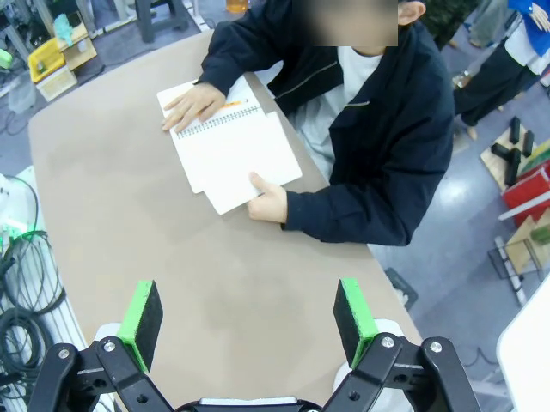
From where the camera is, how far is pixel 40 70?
1440 millimetres

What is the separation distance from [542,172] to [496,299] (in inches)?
31.87

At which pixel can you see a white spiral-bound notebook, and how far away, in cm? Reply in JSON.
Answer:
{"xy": [216, 138], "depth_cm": 65.2}

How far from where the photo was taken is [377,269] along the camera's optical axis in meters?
0.602

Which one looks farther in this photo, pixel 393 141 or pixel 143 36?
pixel 143 36

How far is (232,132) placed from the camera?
660 mm

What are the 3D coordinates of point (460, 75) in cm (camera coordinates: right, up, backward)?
(145.6, 109.8, -199.1)

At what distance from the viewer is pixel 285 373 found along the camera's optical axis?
528mm

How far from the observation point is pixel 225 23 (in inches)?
25.97

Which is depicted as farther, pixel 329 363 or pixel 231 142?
pixel 231 142

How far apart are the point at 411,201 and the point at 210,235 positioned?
383 millimetres

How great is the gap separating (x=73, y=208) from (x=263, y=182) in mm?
417

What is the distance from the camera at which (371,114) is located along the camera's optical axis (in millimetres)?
599

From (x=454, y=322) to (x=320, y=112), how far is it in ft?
4.583

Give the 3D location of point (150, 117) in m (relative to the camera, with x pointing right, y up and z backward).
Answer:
(-0.285, 0.224, -0.658)

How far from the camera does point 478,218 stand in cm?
167.4

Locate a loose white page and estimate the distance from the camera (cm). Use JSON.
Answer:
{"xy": [245, 167], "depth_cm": 63.9}

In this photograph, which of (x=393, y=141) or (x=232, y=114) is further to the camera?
(x=232, y=114)

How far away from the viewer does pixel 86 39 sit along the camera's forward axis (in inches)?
57.19
